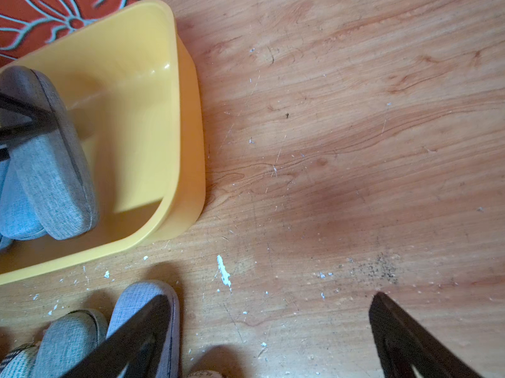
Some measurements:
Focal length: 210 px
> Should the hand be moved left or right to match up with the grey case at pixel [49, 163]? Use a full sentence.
Horizontally, the grey case at pixel [49, 163] is offset from the gripper to the left.
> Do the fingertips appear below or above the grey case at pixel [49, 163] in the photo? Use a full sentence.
The fingertips appear below the grey case at pixel [49, 163] in the photo.
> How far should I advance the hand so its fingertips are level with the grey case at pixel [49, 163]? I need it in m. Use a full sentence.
Measured along the approach axis, the fingertips are short of the grey case at pixel [49, 163] by 0.135 m.
